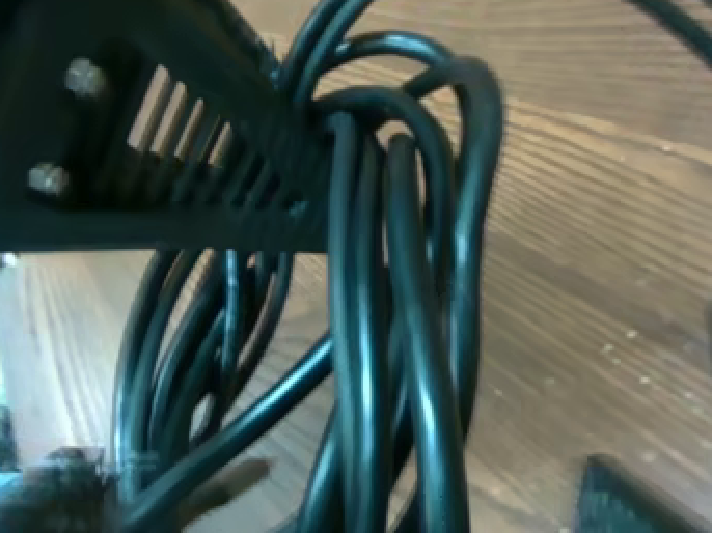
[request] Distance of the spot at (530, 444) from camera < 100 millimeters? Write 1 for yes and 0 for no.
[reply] 0
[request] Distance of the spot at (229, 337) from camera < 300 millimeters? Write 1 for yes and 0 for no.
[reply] 1
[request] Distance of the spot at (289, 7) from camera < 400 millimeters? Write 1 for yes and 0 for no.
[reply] 0
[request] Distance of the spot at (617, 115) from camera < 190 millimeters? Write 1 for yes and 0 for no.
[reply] 0
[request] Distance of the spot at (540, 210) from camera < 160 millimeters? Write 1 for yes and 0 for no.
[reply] 0
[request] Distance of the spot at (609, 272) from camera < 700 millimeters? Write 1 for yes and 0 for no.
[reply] 1
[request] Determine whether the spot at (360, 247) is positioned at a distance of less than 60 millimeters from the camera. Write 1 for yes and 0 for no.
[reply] 0
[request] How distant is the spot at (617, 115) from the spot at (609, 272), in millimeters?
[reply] Roughly 84 millimeters in a straight line.
